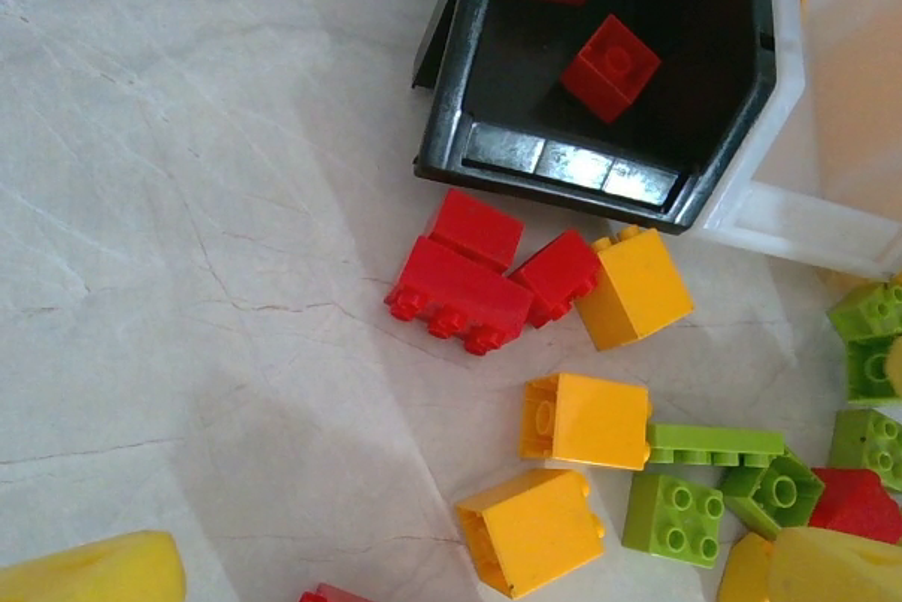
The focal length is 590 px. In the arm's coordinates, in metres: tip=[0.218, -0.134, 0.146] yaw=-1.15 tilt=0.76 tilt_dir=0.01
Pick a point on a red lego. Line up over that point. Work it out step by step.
Red lego: pixel (616, 64)
Where the gripper would land: (343, 515)
Offset right in the picture ~ 0.106 m
Offset up in the picture ~ 0.193 m
Picture right, in the arm's axes = (cos(yaw), sin(yaw)) = (cos(-1.15), sin(-1.15)) = (0.408, -0.913)
Picture up, in the arm's axes = (-sin(yaw), cos(yaw)) = (0.913, 0.408)
Move = offset right * picture right + offset up * picture up = 0.106 * (0.408, -0.913) + 0.193 * (0.913, 0.408) = (0.219, -0.018) m
Target = tip + move = (0.218, -0.134) + (0.219, -0.018) = (0.437, -0.152) m
Length of the move = sqrt(0.219**2 + (-0.018)**2) = 0.220 m
Lined up before moving (within 0.02 m)? 0.220 >= 0.02, so no
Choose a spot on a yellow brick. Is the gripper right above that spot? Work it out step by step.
Yellow brick: pixel (532, 531)
Where the gripper would land: (343, 515)
Offset right in the picture ~ 0.059 m
Offset up in the picture ~ -0.005 m
Picture right, in the arm's axes = (cos(yaw), sin(yaw)) = (cos(-1.15), sin(-1.15)) = (0.408, -0.913)
Picture up, in the arm's axes = (-sin(yaw), cos(yaw)) = (0.913, 0.408)
Move = offset right * picture right + offset up * picture up = 0.059 * (0.408, -0.913) + (-0.005) * (0.913, 0.408) = (0.020, -0.056) m
Target = tip + move = (0.218, -0.134) + (0.020, -0.056) = (0.238, -0.190) m
Length of the move = sqrt(0.020**2 + (-0.056)**2) = 0.059 m
Lined up (within 0.02 m)? 0.059 >= 0.02, so no
